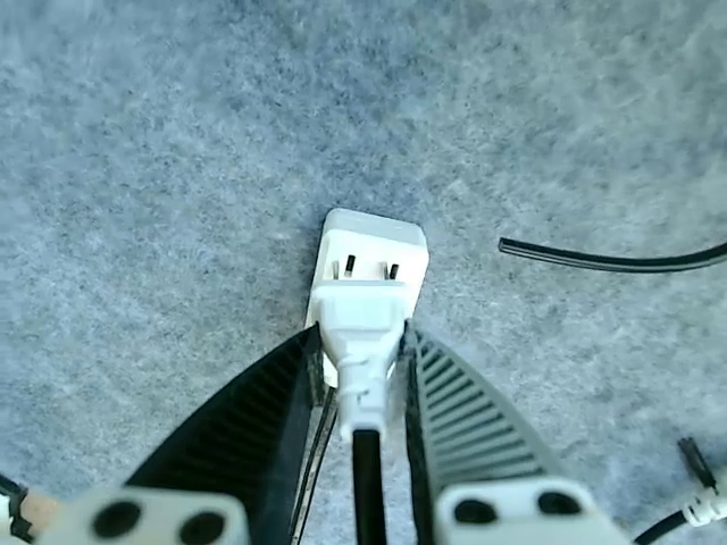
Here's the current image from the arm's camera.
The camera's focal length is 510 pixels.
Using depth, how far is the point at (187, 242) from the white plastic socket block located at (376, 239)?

The direct distance between the point at (187, 242) and the white plastic socket block located at (376, 239) works out to 6.0 centimeters.

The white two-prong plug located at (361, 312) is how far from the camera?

The white two-prong plug located at (361, 312) appears at a camera distance of 12.8 centimeters.

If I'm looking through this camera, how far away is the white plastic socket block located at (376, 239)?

The depth of the white plastic socket block located at (376, 239) is 14.2 centimeters.

